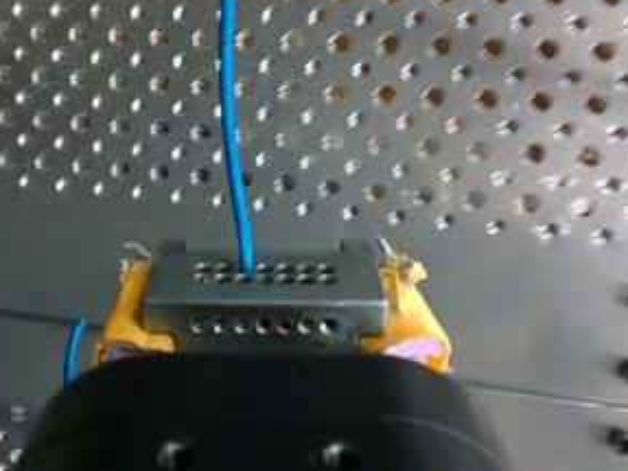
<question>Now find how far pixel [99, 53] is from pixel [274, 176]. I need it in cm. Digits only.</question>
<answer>9.9</answer>
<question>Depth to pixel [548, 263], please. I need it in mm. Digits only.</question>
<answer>276</answer>
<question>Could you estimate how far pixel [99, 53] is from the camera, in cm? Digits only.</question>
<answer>29.5</answer>
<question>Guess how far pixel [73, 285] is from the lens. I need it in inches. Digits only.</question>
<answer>12.5</answer>
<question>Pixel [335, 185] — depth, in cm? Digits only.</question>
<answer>28.8</answer>
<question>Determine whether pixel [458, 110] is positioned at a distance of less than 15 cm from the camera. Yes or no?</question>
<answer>No</answer>
